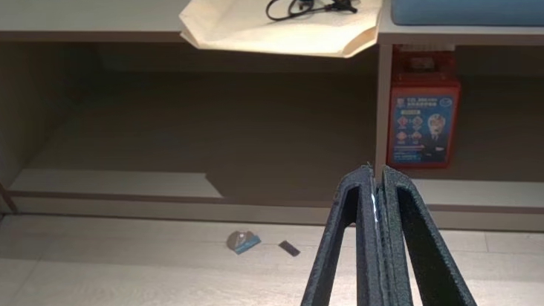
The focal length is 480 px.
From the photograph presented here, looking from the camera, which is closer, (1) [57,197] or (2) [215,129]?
(1) [57,197]

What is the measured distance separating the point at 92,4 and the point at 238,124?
410 mm

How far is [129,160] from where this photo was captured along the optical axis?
1123mm

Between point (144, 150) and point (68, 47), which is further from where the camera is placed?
point (68, 47)

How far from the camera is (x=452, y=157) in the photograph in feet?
3.298

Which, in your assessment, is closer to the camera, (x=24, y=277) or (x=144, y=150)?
(x=24, y=277)

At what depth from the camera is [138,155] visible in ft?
3.721

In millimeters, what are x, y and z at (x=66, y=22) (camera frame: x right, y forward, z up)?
(-327, 851, 207)

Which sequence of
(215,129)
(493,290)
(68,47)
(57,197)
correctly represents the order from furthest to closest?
(68,47), (215,129), (57,197), (493,290)

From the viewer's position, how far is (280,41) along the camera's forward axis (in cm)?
71.0

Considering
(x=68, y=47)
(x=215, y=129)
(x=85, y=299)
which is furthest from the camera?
(x=68, y=47)

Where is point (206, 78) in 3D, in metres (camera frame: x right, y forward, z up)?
(-0.169, 1.367, 0.199)

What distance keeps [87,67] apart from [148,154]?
0.403 metres

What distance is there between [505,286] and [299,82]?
2.392 ft

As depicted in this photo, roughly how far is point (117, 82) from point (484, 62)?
38.67 inches

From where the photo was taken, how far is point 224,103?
4.134ft

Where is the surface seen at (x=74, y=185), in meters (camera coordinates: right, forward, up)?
(-0.412, 1.077, -0.071)

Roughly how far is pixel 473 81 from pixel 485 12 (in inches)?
22.08

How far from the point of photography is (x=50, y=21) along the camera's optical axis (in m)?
0.857

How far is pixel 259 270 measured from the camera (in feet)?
3.037

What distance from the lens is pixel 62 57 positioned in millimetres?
1283

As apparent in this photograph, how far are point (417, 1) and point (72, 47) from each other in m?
0.924

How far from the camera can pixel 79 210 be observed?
1.090 metres
